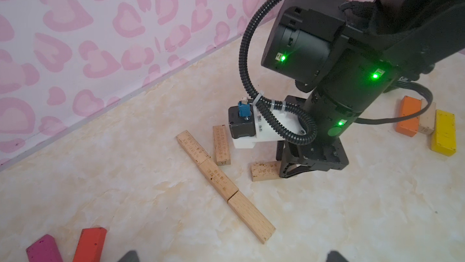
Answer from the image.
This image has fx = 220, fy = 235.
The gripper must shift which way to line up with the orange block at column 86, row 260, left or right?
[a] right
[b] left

b

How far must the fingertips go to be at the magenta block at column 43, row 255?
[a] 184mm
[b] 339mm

b

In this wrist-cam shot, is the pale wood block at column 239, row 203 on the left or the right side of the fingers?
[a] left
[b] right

b

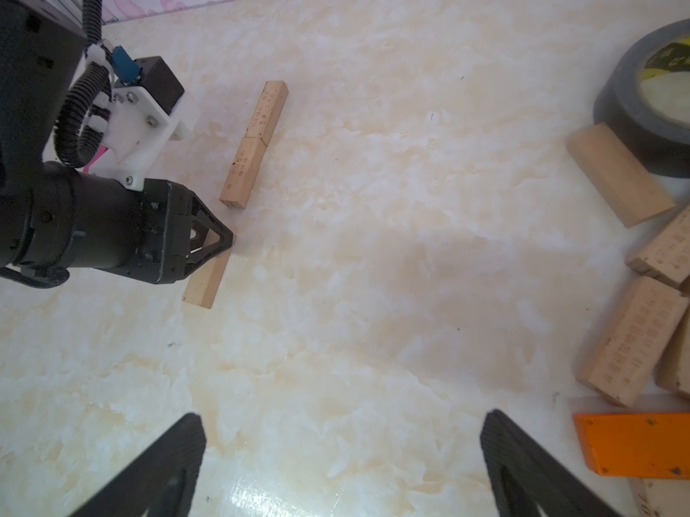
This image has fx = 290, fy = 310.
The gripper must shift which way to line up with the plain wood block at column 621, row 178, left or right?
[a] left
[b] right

b

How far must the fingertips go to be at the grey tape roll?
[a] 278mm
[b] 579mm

a

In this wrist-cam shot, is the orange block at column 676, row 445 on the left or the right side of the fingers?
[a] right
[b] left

a

